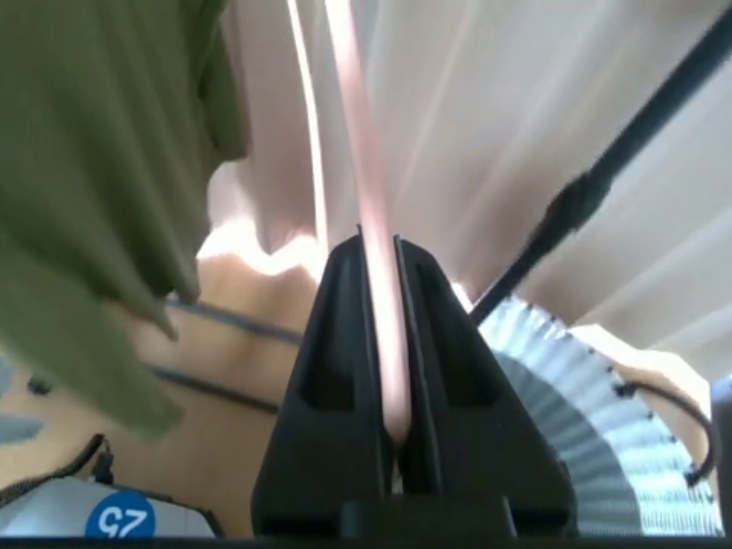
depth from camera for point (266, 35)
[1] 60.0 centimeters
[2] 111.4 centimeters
[1] 60.0 centimeters
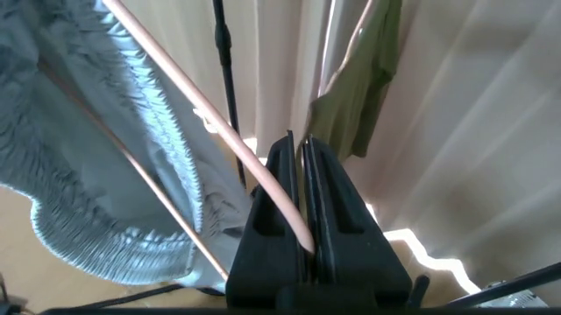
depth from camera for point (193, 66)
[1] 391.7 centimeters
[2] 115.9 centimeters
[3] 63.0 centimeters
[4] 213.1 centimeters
[2] 115.9 centimeters
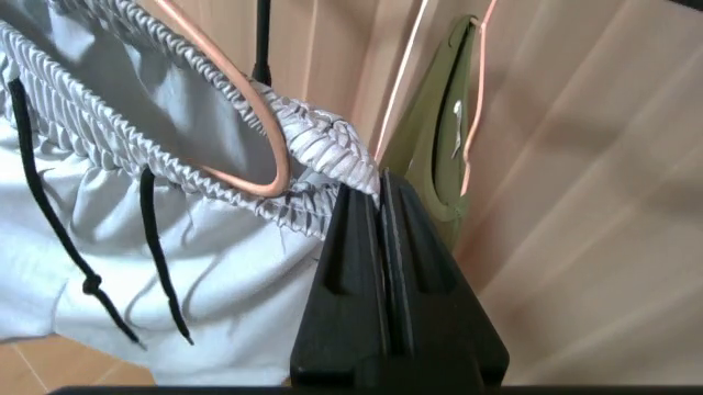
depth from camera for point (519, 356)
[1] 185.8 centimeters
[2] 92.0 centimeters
[2] 92.0 centimeters
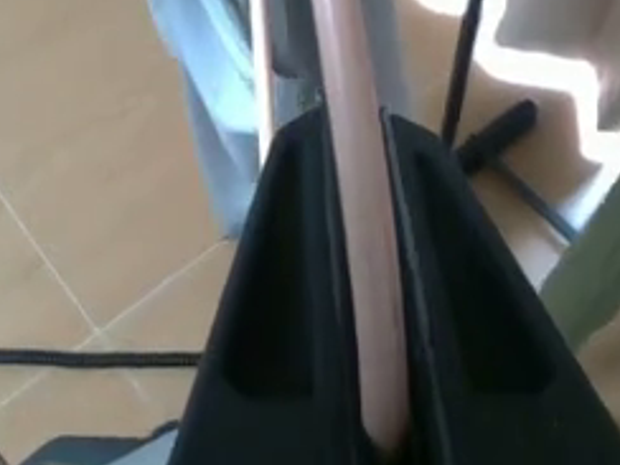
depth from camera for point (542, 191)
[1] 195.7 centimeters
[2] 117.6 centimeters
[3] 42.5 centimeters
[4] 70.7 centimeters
[2] 117.6 centimeters
